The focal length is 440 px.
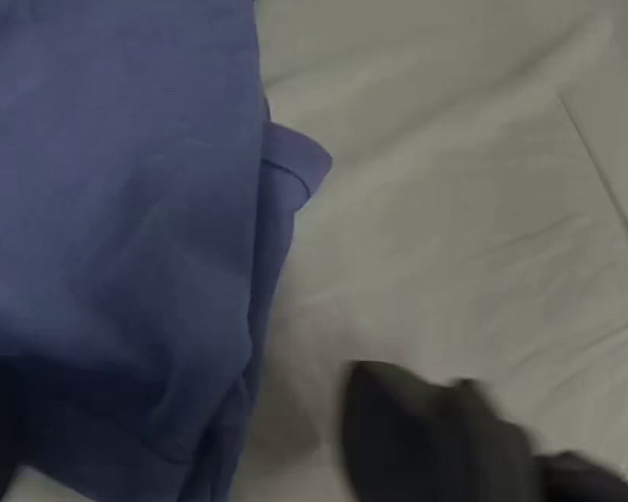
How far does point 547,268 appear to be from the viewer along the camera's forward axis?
0.180 metres

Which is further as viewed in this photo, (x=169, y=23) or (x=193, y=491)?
(x=169, y=23)

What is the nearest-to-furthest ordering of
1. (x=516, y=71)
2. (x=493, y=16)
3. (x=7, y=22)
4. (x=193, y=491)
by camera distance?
(x=193, y=491) < (x=7, y=22) < (x=516, y=71) < (x=493, y=16)

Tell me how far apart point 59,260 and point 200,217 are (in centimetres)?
4.5

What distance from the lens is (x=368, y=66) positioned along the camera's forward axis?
8.09 inches

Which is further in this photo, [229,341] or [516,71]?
[516,71]

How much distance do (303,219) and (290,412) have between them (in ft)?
0.214

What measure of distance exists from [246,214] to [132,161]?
43mm

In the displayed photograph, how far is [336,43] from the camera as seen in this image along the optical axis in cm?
20.8

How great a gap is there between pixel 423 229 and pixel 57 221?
0.131m

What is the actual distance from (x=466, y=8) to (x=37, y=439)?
338mm

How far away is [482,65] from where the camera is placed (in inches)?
9.40

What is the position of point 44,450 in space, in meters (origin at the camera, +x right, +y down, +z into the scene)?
(-0.066, 0.057, 0.094)

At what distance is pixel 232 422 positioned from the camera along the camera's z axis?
0.364ft

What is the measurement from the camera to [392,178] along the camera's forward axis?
0.571 ft

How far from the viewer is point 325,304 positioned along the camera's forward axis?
5.59 inches

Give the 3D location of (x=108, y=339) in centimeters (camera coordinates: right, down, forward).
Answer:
(-5.5, 2.6, 11.0)

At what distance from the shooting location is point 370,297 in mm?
148

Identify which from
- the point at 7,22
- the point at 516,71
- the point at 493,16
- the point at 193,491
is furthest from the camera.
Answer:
the point at 493,16

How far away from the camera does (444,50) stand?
0.234m

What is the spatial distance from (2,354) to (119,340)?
0.035 m

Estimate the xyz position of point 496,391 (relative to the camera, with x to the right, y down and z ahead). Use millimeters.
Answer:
(67, 51, 147)

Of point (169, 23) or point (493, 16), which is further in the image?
point (493, 16)
